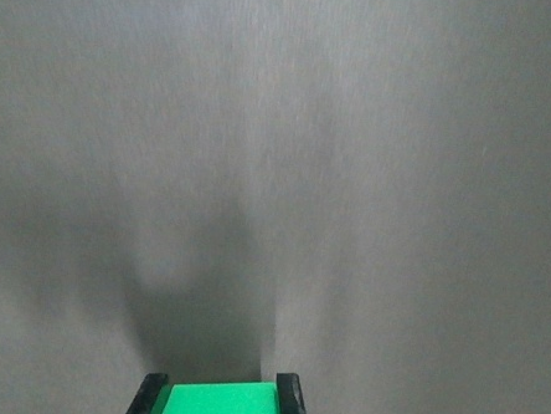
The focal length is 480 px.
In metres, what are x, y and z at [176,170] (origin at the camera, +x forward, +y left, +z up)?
(0.165, 0.034, 0.012)

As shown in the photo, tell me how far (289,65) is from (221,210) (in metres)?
0.055

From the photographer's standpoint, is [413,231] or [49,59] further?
[413,231]

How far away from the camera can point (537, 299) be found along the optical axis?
7.57 inches

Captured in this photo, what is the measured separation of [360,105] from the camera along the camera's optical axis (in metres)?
0.173

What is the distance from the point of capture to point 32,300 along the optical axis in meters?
0.162

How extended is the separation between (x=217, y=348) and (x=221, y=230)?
44mm

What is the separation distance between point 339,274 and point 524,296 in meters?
0.076

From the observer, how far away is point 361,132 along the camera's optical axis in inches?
6.85

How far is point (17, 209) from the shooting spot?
15.8 cm

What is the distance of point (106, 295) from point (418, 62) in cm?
13.7

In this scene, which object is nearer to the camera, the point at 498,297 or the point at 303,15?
the point at 303,15

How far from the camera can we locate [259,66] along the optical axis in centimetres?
16.6

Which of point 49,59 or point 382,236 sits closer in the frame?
point 49,59

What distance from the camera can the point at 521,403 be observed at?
19.7 cm

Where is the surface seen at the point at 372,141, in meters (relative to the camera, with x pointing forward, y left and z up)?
(0.175, -0.034, 0.023)

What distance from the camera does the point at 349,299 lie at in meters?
0.180

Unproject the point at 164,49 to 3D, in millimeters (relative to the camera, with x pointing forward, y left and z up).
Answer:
(161, 37, 52)

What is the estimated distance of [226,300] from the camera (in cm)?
17.3

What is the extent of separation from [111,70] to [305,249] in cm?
9.0

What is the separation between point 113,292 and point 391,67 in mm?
126
